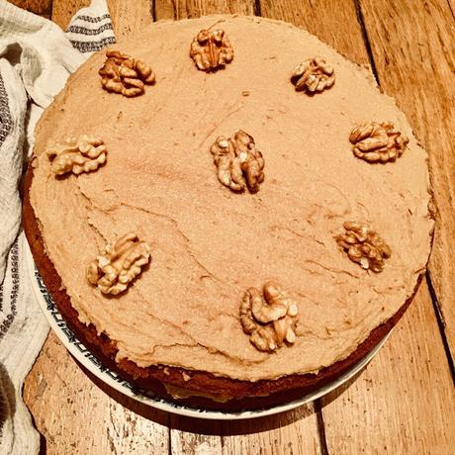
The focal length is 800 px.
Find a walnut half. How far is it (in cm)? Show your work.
Position in the image: (268, 317)
Edges: (265, 283), (275, 349)
Size in pixels = √((275 - 265)² + (349 - 283)²) = 67 px
Actual size ≈ 3.2 cm
Depth = focal length × actual size / size in pixels = 800 × 3.2 / 67 = 38.2 cm
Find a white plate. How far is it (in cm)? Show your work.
Position in the image: (146, 395)
Edges: (43, 312), (333, 389)
Size in pixels = √((333 - 43)² + (389 - 312)²) = 300 px
Actual size ≈ 15.8 cm
Depth = focal length × actual size / size in pixels = 800 × 15.8 / 300 = 42.1 cm
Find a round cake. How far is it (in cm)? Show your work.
Position in the image: (228, 212)
Edges: (36, 135), (415, 286)
Size in pixels = √((415 - 36)² + (286 - 135)²) = 408 px
Actual size ≈ 20.4 cm
Depth = focal length × actual size / size in pixels = 800 × 20.4 / 408 = 40.0 cm
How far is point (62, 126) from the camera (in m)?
0.422
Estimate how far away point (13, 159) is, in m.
0.484
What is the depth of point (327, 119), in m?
0.428
